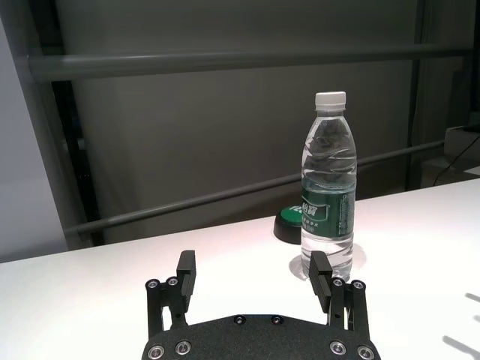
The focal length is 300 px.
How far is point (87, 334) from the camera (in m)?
0.31
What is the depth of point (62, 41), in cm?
74.4
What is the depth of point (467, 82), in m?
1.12
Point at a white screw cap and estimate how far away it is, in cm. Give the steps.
Pixel: (327, 101)
Edges: (315, 101), (345, 101)
Apparent size = 345 − 315 = 30 px
Physical size ≈ 3.0 cm
Distance from the camera = focal length × physical size ÷ apparent size = 300 × 3.0 ÷ 30 = 30.0 cm
